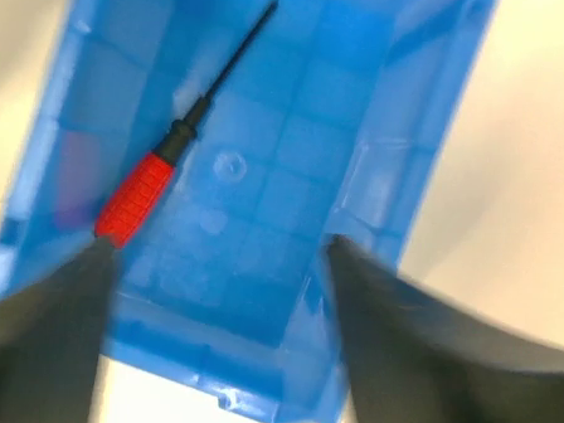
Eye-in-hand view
<question>camera to the bin at (402,69) distance pls
In millimetres, please. Return JSON.</question>
<answer>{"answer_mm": 277}</answer>
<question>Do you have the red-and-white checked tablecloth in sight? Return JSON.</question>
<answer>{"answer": false}</answer>
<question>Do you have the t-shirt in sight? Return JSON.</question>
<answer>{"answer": false}</answer>
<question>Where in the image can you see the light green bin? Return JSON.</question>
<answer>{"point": null}</answer>
